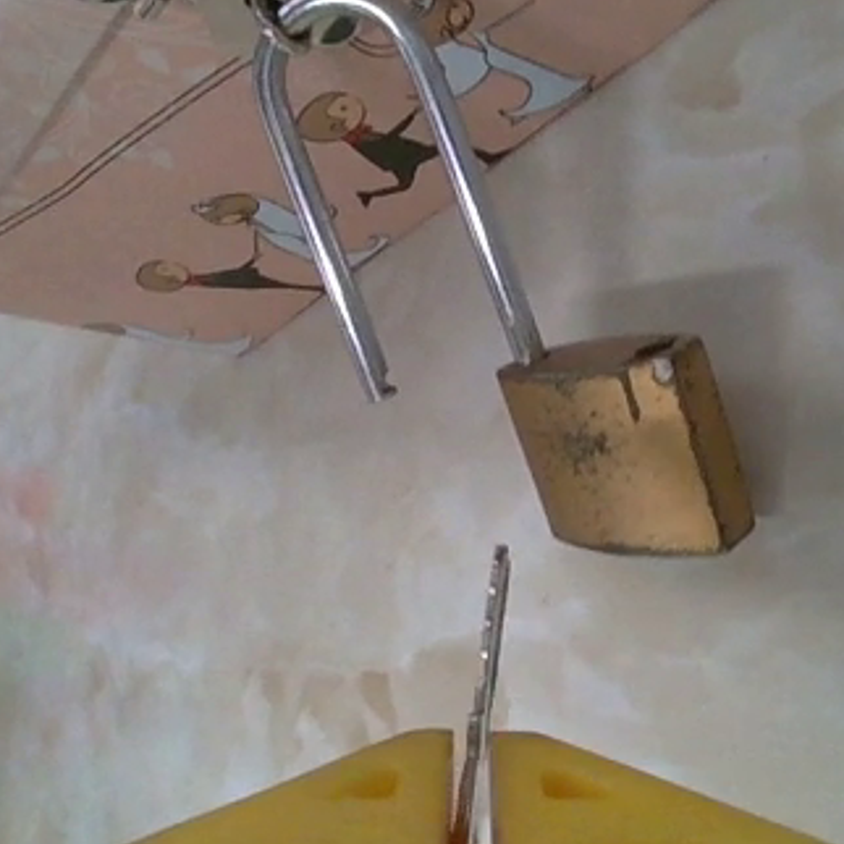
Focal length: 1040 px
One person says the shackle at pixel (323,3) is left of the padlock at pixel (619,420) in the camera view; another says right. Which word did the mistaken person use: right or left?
Right.
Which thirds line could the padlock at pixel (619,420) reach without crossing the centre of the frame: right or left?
Right.
